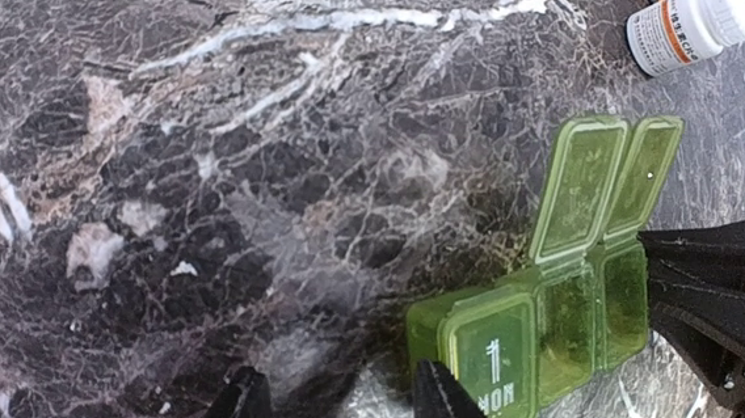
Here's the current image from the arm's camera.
Query: To hold on to the green pill organiser near [522, 341] for as long as possible while panning, which way should the camera go, left or right?
Result: Right.
Query: Is the white pill bottle near [686, 29]'s pixel x-coordinate greater than half the image width?
Result: Yes.
